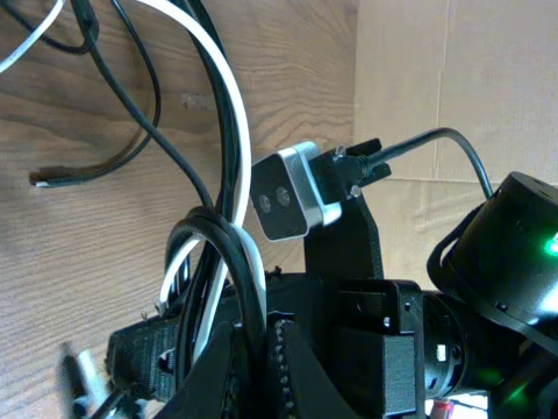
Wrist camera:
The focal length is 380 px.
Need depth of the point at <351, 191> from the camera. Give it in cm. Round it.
Maybe 17 cm.
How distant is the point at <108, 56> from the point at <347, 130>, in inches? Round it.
Approximately 23 in.
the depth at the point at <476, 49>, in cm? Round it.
That's 72 cm.
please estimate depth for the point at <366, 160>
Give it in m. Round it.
Roughly 0.18 m.
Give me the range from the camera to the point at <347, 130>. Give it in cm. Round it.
I'd estimate 80 cm.
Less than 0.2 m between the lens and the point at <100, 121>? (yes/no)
no
